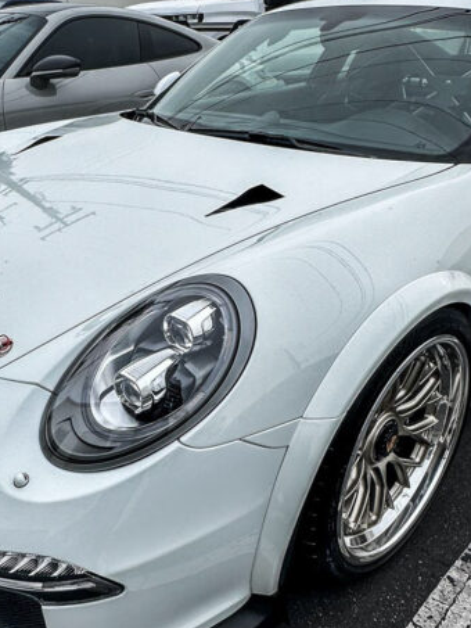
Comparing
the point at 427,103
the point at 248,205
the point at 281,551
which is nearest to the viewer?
the point at 281,551

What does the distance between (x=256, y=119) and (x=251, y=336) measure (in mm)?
1202

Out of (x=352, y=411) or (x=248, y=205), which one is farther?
(x=248, y=205)

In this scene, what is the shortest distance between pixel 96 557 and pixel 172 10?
8924mm

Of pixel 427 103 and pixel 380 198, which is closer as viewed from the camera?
pixel 380 198

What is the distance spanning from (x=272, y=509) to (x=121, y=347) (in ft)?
1.46

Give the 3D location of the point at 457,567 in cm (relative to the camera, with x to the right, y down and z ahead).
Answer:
(61, 70, 178)

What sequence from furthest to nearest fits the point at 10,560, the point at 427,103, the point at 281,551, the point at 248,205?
the point at 427,103
the point at 248,205
the point at 281,551
the point at 10,560

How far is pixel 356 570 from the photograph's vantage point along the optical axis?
1.61 m

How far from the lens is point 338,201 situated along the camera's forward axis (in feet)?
5.32

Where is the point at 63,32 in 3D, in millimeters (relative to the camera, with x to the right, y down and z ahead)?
(-1192, -1924, 4255)

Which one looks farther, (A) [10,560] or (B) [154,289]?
(B) [154,289]

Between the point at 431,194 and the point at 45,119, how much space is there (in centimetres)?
323

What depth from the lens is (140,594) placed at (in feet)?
3.67

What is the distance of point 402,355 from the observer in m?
1.52

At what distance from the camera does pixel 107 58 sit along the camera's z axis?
178 inches

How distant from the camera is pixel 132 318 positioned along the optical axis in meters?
1.29

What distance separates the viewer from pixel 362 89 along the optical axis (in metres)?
2.19

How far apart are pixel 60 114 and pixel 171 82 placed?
67.1 inches

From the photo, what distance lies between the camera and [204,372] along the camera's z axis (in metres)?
1.20

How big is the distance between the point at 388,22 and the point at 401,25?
2.3 inches

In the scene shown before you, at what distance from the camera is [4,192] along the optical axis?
1.89m

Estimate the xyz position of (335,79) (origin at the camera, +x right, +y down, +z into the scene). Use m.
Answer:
(0.35, -0.83, 2.27)
